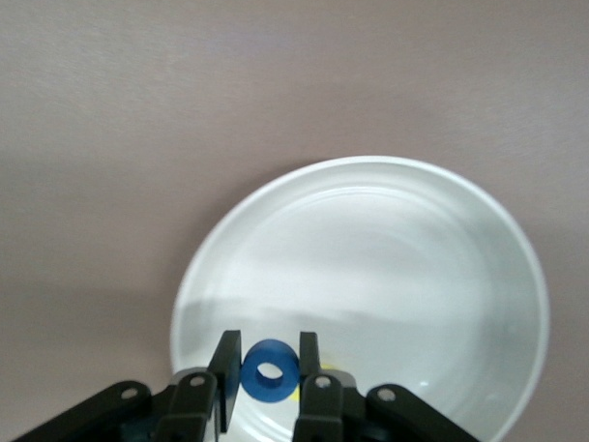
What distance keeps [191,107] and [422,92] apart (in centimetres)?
12.4

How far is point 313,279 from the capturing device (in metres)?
0.21

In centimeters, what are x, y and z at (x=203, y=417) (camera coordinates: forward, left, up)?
(9.7, 2.4, -5.1)

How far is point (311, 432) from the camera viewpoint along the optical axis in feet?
0.29

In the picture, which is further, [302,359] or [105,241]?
[105,241]

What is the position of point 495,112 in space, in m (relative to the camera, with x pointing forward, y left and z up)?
(0.205, -0.112, 0.060)

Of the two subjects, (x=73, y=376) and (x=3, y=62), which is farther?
(x=73, y=376)

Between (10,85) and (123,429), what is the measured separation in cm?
18.3

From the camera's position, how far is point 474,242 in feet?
0.67

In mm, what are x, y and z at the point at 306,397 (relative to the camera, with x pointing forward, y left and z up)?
(111, -3, -52)

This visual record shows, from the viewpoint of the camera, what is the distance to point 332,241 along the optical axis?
20.8cm

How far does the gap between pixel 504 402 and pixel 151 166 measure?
23.9 centimetres

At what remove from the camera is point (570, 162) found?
0.21 meters

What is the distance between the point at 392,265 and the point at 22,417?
23.6cm

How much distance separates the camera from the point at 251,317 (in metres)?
0.21

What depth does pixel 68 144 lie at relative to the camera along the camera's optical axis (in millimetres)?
197

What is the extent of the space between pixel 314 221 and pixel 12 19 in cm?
18.3

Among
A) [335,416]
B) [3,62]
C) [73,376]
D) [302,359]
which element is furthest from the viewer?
[73,376]

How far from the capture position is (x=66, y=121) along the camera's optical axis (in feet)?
0.64

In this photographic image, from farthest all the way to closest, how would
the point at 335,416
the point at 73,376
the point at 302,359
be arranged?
the point at 73,376 → the point at 302,359 → the point at 335,416

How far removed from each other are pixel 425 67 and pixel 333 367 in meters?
0.18

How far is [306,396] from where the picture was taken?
112 mm
